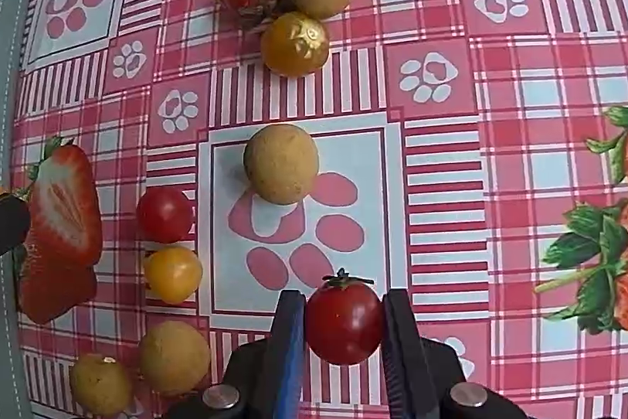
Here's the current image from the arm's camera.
Input: If each object's y is its pixel distance from the top edge of the image, which is farther from zero, the brown fruit near (281, 155) or the red cherry tomato near (345, 308)? Format: JSON
Output: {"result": "the red cherry tomato"}
Input: Assuming the lens faces south, is the yellow cherry tomato near (169, 270) east or west of the red cherry tomato near (345, 308)? Format: JSON
Output: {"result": "east"}
Input: If pixels are streamed from the bottom row upward, does the brown fruit near (281, 155) arrive after the red cherry tomato near (345, 308)? Format: JSON
Output: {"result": "yes"}
Input: From the camera's viewpoint, on which side of the red cherry tomato near (345, 308) is the yellow cherry tomato near (169, 270) not located: right or left? Format: JSON
Output: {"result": "right"}
